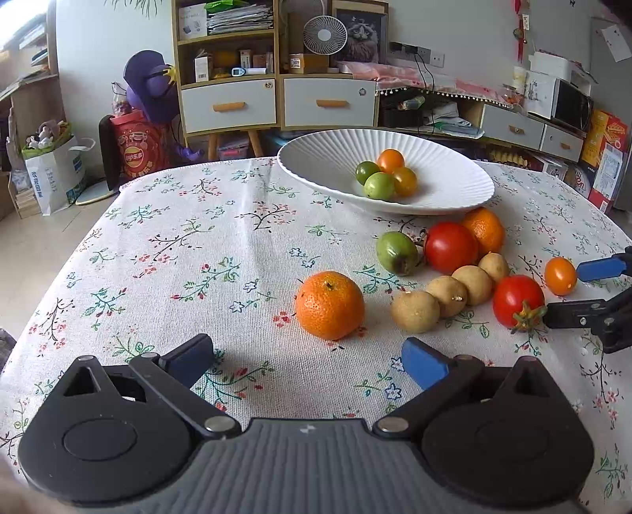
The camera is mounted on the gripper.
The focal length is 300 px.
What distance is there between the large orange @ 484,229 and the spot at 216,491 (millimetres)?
220 mm
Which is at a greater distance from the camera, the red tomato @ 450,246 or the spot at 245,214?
the spot at 245,214
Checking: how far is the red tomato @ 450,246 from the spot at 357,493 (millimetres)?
173 mm
